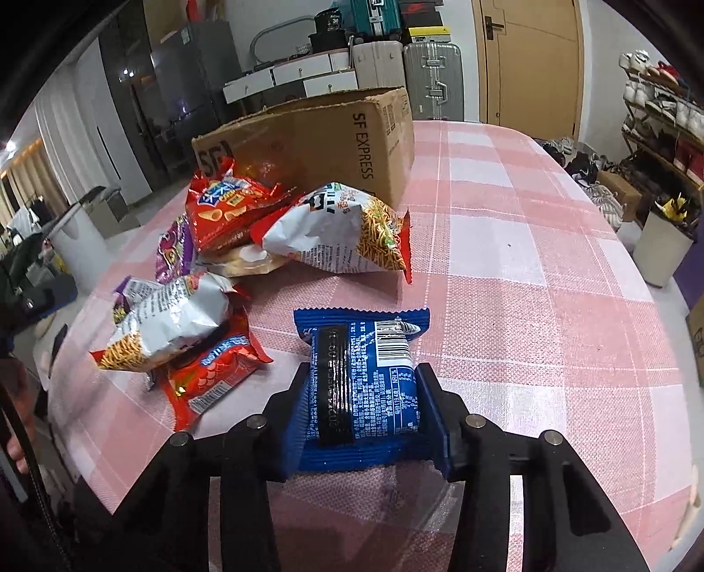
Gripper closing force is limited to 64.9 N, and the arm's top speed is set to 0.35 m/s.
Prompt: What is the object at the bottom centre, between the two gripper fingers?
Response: It is a blue plastic packet with white printing and a black strip on it.

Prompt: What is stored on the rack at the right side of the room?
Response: Pairs of shoes

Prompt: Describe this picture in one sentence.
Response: A black two-fingered gripper is at a blue packet on a pink and white checked tablecloth, with other colourful snack packets and a cardboard box on the table and a cluttered room behind.

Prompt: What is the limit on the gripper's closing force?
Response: The gripper's closing force is limited to 64.9 N.

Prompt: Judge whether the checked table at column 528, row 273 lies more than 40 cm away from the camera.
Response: No

